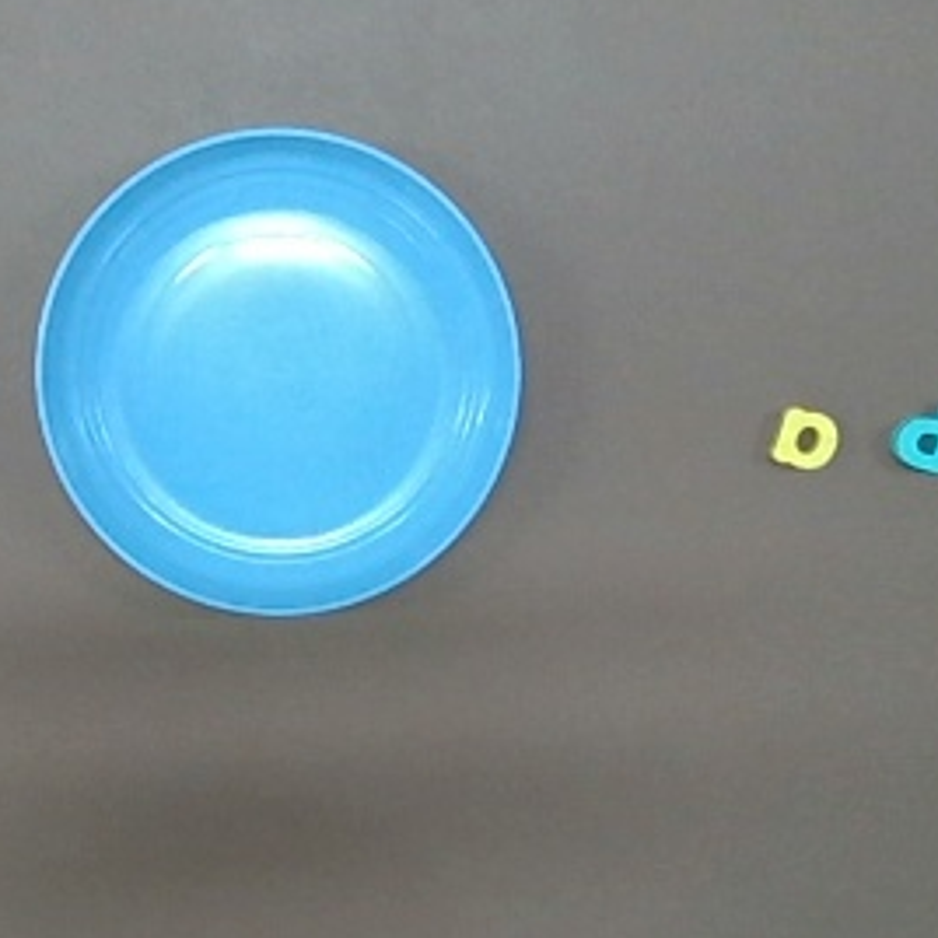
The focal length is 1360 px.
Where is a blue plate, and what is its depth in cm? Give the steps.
Position in the image: (278, 372)
Edge pixels: (61, 264), (496, 481)
Size in pixels = √((496 − 61)² + (481 − 264)²) = 486 px
Real size ≈ 19.7 cm
Depth = focal length × real size ÷ size in pixels = 1360 × 19.7 ÷ 486 = 55.1 cm
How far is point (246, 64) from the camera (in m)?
0.55
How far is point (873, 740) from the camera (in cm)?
60.0
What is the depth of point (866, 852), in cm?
60.9
